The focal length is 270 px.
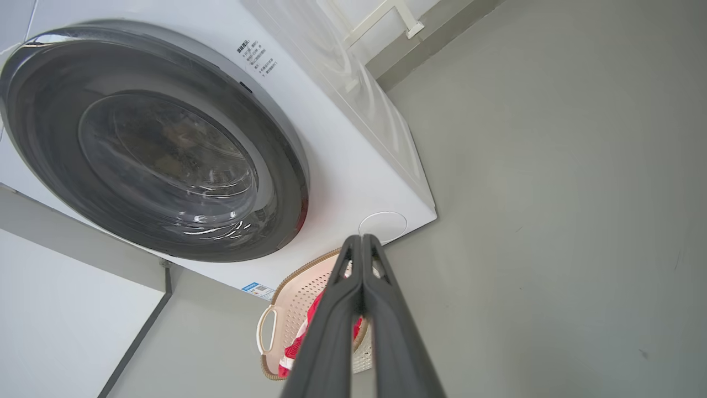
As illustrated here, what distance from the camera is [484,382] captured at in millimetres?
412

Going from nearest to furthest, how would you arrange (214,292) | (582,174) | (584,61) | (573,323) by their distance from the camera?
1. (573,323)
2. (582,174)
3. (584,61)
4. (214,292)

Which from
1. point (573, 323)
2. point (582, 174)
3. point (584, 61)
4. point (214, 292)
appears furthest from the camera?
point (214, 292)

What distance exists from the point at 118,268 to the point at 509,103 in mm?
2102

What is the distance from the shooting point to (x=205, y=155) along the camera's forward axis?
50.6cm

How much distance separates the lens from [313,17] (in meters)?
0.58

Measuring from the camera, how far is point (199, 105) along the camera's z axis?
382 mm

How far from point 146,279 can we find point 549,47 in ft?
7.29

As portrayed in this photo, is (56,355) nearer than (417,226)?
No

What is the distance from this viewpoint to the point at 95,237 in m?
1.67

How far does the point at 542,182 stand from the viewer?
51.5cm

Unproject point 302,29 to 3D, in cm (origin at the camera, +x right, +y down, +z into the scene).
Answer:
(-8.4, -33.6, 47.1)

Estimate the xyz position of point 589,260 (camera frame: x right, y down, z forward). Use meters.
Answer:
(0.366, 0.060, 0.404)

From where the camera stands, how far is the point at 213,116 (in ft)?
1.29

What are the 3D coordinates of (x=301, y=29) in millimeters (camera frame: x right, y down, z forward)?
(-85, -332, 466)

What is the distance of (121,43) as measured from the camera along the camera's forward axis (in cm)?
30.4

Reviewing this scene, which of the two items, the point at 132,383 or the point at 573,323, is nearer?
the point at 573,323

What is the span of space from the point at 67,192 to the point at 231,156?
31.5 cm

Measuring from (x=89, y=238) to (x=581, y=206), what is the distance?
232.0 cm

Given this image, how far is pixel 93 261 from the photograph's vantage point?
149.3cm

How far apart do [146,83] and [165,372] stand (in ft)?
4.42

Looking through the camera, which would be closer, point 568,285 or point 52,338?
point 568,285

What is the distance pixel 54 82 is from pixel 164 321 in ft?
5.21
